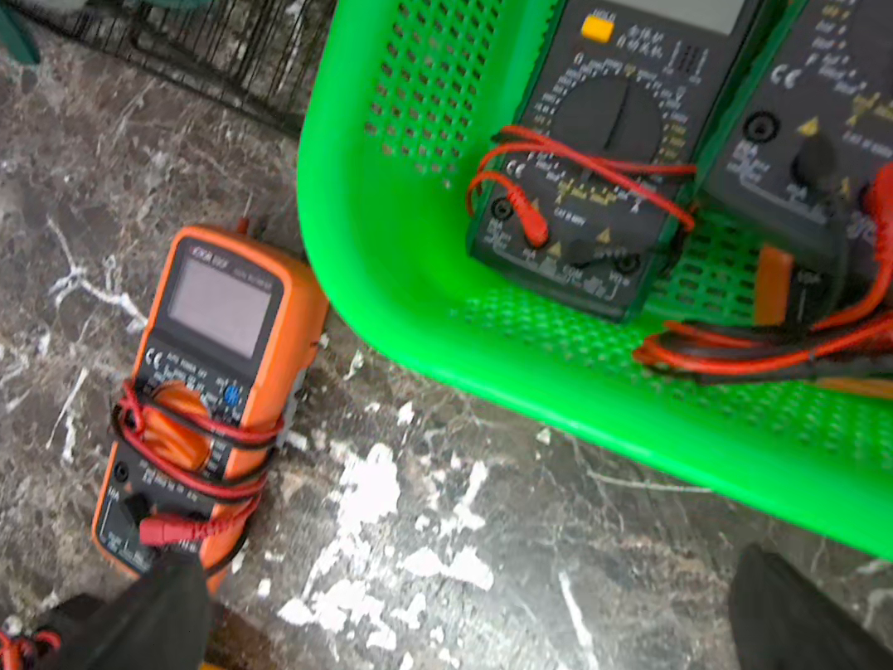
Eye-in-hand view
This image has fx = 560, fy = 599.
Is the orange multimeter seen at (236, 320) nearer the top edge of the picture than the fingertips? Yes
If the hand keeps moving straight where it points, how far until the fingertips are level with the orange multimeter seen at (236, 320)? 17.0 cm
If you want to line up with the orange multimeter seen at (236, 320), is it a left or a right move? Left
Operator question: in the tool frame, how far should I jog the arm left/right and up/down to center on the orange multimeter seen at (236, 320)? 11.4 cm to the left / 5.5 cm down
